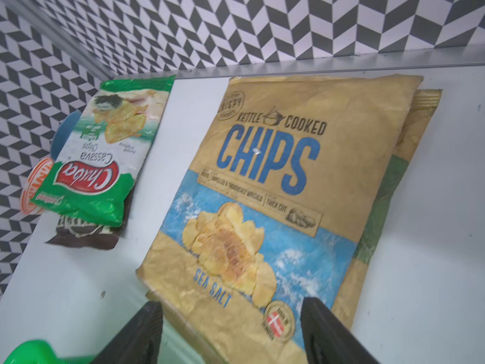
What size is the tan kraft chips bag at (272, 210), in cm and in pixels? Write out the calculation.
True size ~ 28.4 cm
Endpoints: (207, 343), (337, 78)
Size in the image = sqrt((337 - 207)**2 + (343 - 78)**2) = 295 px
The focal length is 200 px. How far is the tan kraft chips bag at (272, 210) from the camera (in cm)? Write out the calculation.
Distance = focal length * true size / size in the image = 200 * 28.4 / 295 = 19.3 cm
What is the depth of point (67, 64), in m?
0.51
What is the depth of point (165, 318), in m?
0.25
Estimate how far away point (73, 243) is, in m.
0.35
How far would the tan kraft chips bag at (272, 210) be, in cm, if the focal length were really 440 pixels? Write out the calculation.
Distance = focal length * true size / size in the image = 440 * 28.4 / 295 = 42.4 cm
